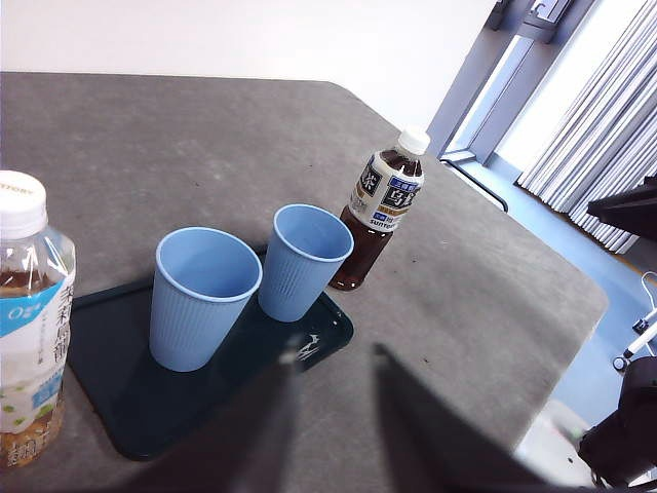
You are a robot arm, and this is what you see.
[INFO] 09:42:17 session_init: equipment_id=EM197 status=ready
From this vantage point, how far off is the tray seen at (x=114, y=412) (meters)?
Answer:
0.365m.
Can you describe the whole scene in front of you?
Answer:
A grey-brown tabletop holds a dark tray with two light blue cups, with a white-capped bottle on either side of them. Beyond the table there is a pale wall, a blue-grey floor and a bright area with vertical slats at the upper right. Dark, partly blurred shapes show along the bottom and right edges.
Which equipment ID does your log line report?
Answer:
The log line reports equipment ID EM197.
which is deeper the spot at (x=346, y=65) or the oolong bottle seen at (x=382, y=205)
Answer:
The spot at (x=346, y=65).
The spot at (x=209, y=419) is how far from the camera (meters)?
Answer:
0.392m.
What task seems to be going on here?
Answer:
Handling cups and drink bottles on a table
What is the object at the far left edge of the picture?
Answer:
A plastic bottle with a white cap
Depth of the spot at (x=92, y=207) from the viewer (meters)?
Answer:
0.525m.
